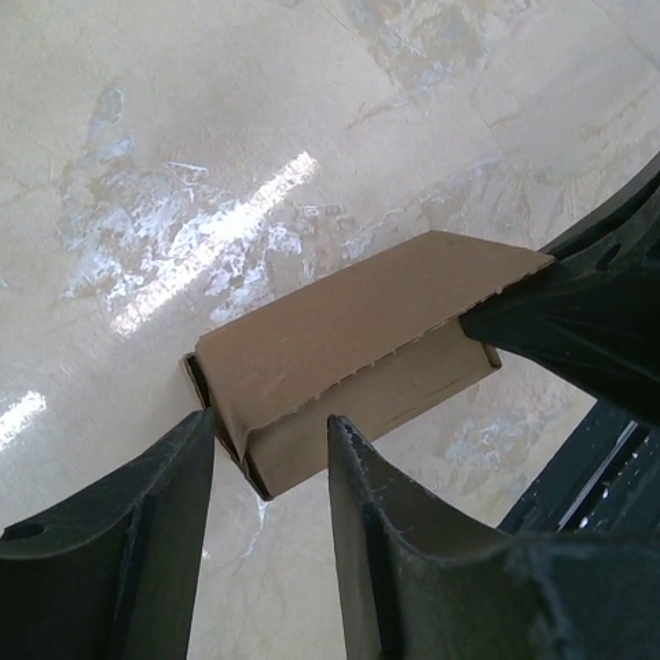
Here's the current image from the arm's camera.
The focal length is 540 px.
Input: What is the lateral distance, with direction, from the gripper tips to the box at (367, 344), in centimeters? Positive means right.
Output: +3.0
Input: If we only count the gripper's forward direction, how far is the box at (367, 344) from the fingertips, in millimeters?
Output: 27
